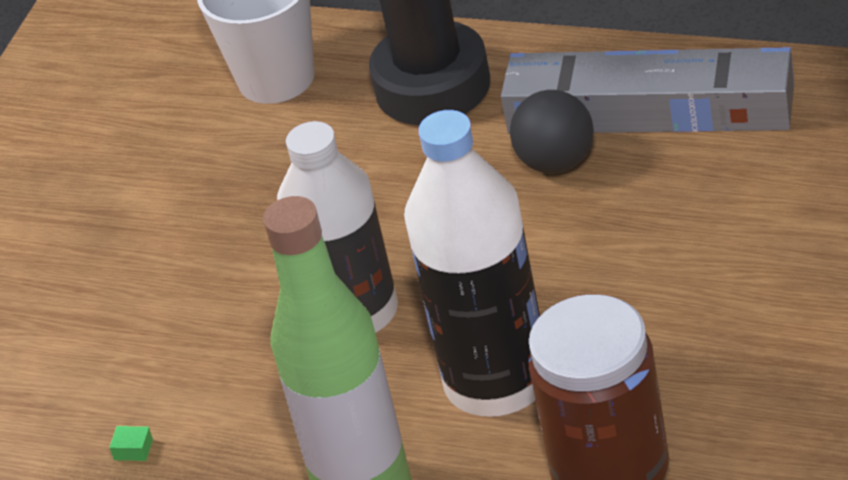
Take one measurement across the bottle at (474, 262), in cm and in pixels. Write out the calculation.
Actual span ~ 6.7 cm
Edges: (417, 274), (527, 252)
Span in the image = sqrt((527 - 417)**2 + (274 - 252)**2) = 112 px
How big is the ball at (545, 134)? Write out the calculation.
Actual span ~ 5.5 cm
Edges: (514, 150), (588, 113)
Span in the image = sqrt((588 - 514)**2 + (150 - 113)**2) = 83 px
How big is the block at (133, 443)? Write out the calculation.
Actual span ~ 2.5 cm
Edges: (111, 443), (151, 443)
Span in the image = 151 - 111 = 40 px
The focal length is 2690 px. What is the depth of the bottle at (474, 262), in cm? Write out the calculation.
Distance from the camera = focal length * actual span / span in the image = 2690 * 6.7 / 112 = 160.9 cm
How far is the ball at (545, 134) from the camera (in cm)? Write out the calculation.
Distance from the camera = focal length * actual span / span in the image = 2690 * 5.5 / 83 = 178.3 cm
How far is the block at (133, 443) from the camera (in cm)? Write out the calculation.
Distance from the camera = focal length * actual span / span in the image = 2690 * 2.5 / 40 = 168.1 cm
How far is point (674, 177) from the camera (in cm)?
180.3
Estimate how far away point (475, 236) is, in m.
1.572
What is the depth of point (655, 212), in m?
1.781
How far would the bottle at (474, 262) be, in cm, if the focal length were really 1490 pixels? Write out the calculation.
Distance from the camera = focal length * actual span / span in the image = 1490 * 6.7 / 112 = 89.1 cm
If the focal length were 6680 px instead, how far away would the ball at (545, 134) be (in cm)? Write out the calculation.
Distance from the camera = focal length * actual span / span in the image = 6680 * 5.5 / 83 = 442.7 cm
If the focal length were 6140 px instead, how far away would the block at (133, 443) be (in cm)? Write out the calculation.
Distance from the camera = focal length * actual span / span in the image = 6140 * 2.5 / 40 = 383.8 cm
